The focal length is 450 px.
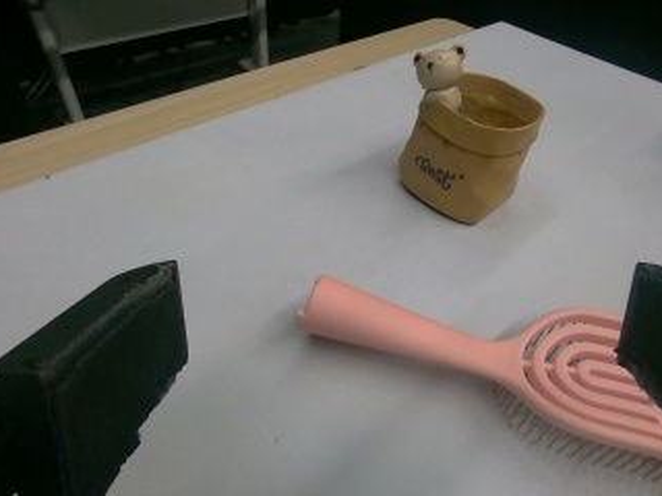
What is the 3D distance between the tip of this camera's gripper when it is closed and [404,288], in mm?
160

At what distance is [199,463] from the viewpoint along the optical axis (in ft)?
0.642

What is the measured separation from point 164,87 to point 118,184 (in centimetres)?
167.2

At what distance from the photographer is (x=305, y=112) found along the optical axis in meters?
0.410

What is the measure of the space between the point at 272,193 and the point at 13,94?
4.145 feet

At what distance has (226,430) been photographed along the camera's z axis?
206 mm

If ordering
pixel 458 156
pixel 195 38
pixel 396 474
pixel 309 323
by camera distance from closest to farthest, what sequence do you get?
pixel 396 474 < pixel 309 323 < pixel 458 156 < pixel 195 38

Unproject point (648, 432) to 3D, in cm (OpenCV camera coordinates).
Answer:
(12.9, 7.6, 17.3)

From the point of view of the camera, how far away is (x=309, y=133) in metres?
0.386

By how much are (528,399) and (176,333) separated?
16.7 cm

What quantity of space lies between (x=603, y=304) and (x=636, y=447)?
119mm

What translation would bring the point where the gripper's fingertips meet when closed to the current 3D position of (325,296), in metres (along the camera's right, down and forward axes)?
(-0.020, 0.016, 0.106)

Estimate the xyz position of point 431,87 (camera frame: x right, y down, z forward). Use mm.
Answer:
(62, -99, 273)

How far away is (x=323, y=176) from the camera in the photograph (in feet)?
1.129

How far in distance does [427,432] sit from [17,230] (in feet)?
0.881

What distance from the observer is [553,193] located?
347mm

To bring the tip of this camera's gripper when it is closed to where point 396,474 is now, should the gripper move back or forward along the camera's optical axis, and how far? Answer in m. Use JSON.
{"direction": "forward", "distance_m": 0.083}

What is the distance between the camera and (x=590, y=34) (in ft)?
2.275

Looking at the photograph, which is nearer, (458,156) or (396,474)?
(396,474)

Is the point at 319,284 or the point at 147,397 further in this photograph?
the point at 319,284

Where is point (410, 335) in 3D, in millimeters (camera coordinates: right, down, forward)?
(39, 42, 215)

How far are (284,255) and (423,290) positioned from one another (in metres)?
0.089

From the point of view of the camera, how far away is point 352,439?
8.10 inches

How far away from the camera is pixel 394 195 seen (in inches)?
13.10

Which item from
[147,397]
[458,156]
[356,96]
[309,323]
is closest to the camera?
[147,397]

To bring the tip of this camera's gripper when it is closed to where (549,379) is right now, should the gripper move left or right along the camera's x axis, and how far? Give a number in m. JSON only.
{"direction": "right", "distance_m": 0.085}

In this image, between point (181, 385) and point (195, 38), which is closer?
point (181, 385)
